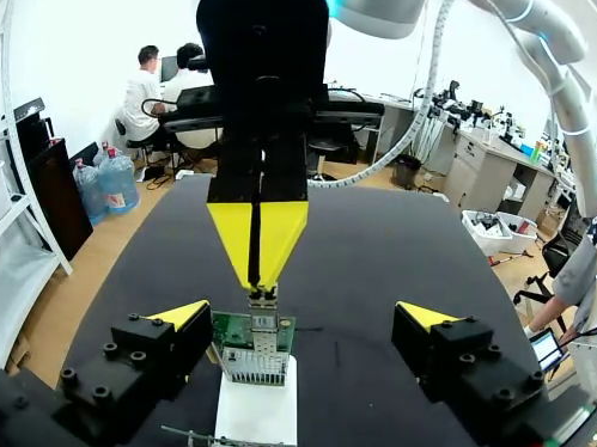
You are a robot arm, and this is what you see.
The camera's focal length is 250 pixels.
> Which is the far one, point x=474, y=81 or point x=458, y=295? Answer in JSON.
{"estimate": "point x=474, y=81"}
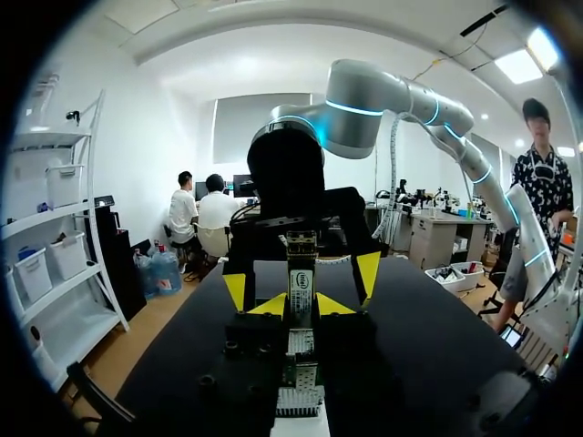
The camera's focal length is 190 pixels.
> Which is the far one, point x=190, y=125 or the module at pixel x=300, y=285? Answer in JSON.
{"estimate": "point x=190, y=125"}
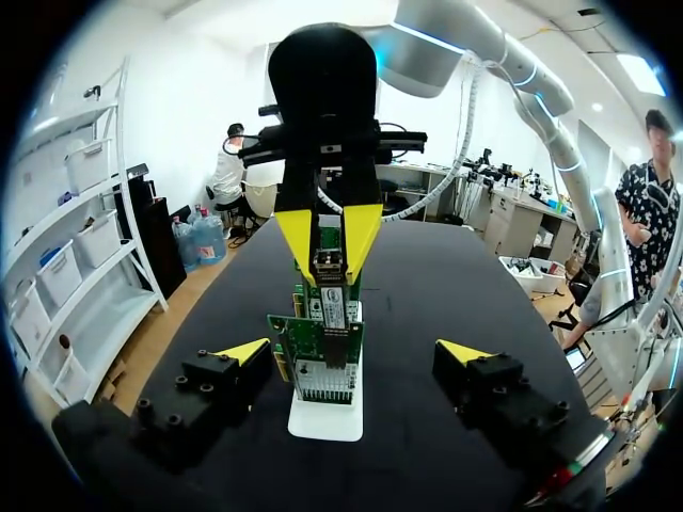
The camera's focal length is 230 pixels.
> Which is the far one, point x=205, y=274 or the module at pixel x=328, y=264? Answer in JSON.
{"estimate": "point x=205, y=274"}
